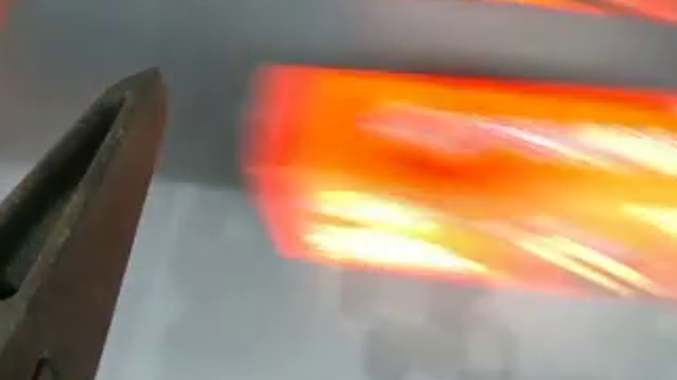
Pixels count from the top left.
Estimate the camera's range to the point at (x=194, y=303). About 0.327 m.
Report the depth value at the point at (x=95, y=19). About 0.399 m.
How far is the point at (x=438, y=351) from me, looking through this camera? Looks like 0.310 m.
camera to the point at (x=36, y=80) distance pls Somewhere near 0.384 m.
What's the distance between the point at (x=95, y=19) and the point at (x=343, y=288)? Around 0.216 m, point to point.
